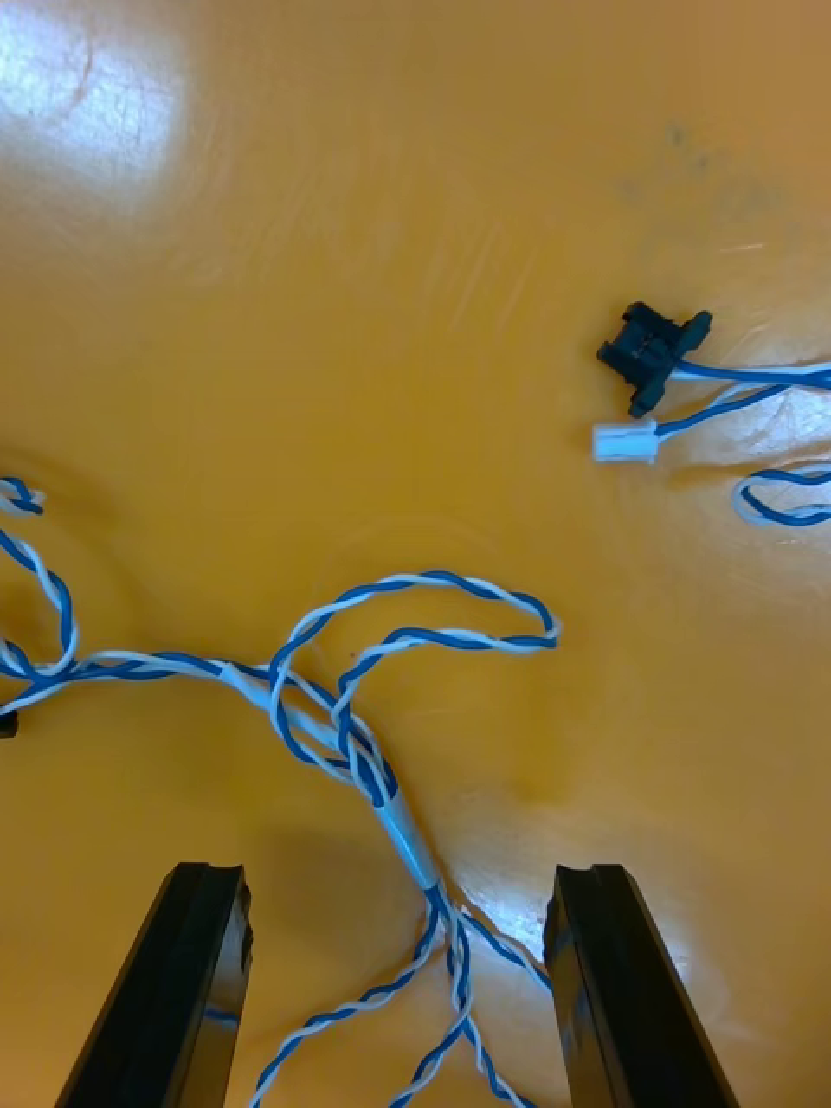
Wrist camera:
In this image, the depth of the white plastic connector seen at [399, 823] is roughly 112 mm.
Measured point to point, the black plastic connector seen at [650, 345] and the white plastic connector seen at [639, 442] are 13 mm apart.
